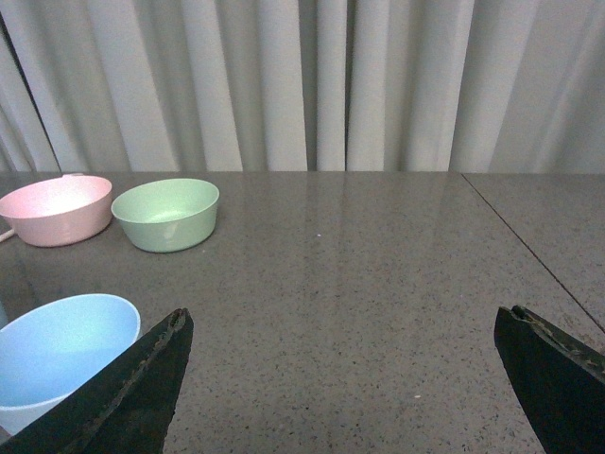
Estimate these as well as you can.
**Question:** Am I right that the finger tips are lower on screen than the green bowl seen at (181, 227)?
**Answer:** Yes.

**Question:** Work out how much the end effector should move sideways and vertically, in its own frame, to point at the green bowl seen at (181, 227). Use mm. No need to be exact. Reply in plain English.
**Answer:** Go 136 mm to the left and 124 mm down.

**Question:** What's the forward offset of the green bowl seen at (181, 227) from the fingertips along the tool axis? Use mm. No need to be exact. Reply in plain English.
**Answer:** 268 mm.

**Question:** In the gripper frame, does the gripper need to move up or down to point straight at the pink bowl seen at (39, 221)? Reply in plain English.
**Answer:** In gripper coordinates, the vertical direction toward the pink bowl seen at (39, 221) is down.

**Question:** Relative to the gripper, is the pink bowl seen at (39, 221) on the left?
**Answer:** Yes.

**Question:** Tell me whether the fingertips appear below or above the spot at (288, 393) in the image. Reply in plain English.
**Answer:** In the image, the fingertips are above the spot at (288, 393).

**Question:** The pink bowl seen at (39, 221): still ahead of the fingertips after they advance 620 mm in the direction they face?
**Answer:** No.

